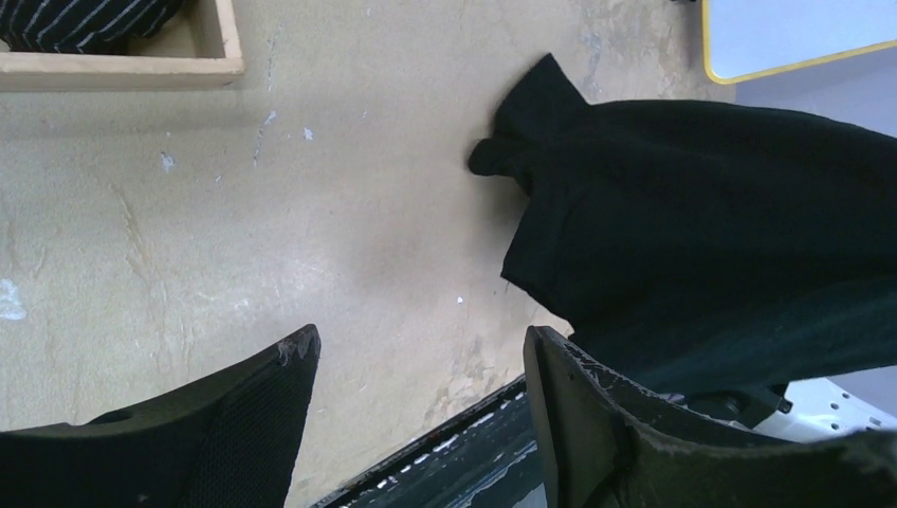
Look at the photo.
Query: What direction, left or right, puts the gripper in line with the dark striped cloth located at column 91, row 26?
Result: That's left.
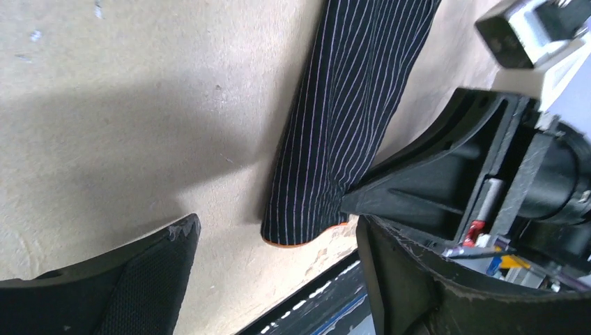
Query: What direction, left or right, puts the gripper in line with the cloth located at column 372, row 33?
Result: That's right.
